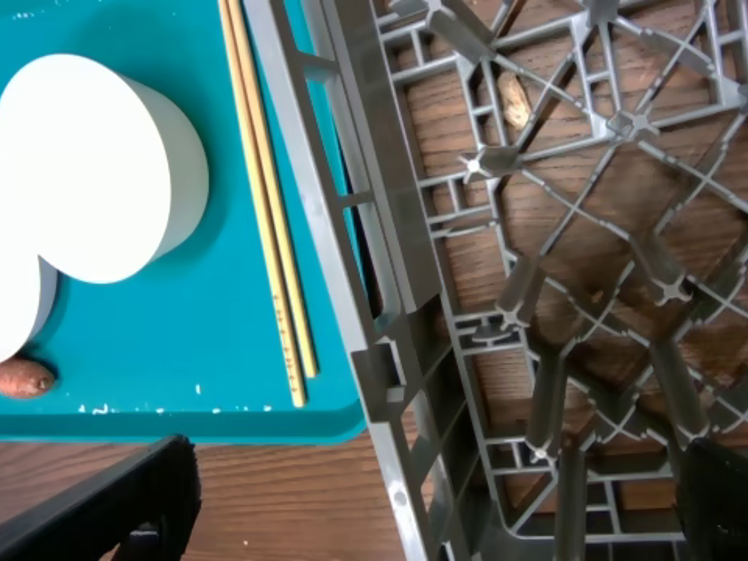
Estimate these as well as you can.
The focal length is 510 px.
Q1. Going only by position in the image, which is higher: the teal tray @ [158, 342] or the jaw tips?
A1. In the image, the teal tray @ [158, 342] appears higher than the jaw tips.

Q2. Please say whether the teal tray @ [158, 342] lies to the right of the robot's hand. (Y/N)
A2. N

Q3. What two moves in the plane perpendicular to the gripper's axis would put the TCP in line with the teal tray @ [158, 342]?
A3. You'd move 19.3 centimeters left and 11.3 centimeters down.

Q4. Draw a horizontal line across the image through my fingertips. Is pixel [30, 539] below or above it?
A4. In the image, pixel [30, 539] is below the fingertips.

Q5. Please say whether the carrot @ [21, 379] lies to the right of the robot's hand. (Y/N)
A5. N

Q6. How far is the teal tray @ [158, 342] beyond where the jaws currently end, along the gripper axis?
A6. 22.4 centimeters in the pointing direction.

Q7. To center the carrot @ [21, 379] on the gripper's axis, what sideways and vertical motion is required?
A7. Move 30.1 centimeters left and 14.5 centimeters down.

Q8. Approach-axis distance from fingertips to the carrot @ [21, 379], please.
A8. The carrot @ [21, 379] is 22.4 centimeters ahead.

